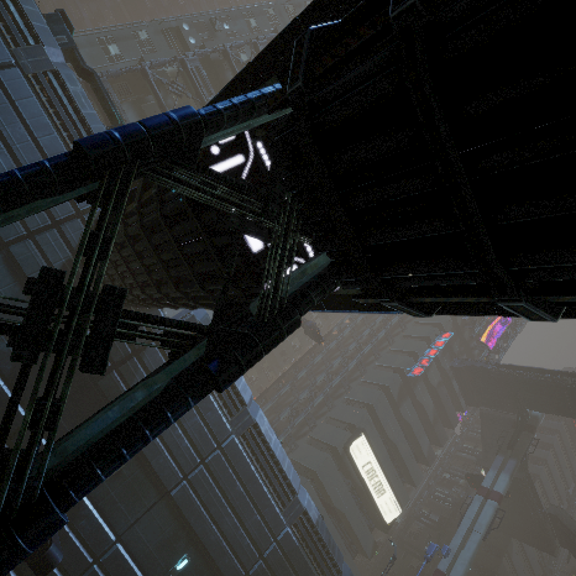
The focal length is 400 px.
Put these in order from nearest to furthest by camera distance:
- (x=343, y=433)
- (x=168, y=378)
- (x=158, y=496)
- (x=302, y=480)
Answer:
(x=168, y=378), (x=158, y=496), (x=302, y=480), (x=343, y=433)

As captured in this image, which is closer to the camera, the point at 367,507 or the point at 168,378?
the point at 168,378

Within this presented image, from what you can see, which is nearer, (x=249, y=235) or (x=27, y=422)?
(x=27, y=422)

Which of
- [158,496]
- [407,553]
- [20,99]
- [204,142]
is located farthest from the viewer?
[407,553]

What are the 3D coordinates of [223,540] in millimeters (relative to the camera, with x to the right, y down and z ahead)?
(-2983, 11527, 19076)

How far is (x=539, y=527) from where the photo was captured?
48516 mm

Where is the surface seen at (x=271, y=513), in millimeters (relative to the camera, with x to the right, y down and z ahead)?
(-833, 11148, 20590)

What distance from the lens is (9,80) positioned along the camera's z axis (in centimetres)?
1432

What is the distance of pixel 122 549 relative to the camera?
16571mm

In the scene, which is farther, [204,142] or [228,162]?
[228,162]

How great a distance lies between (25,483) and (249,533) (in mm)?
19324

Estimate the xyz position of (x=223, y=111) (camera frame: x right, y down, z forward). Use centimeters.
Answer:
(-77, -210, 454)

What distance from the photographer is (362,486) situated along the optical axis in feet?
133

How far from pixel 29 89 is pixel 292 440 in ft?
119

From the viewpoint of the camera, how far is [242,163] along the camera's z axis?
6431mm

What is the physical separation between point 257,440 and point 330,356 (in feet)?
114

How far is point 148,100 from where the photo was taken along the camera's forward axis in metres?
30.0

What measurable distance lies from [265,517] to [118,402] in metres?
18.6

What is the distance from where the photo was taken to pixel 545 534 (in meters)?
48.5

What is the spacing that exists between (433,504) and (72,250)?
56.7 m

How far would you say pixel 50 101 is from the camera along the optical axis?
15.6m

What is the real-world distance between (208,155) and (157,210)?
1.98 m

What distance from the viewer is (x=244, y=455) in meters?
19.8
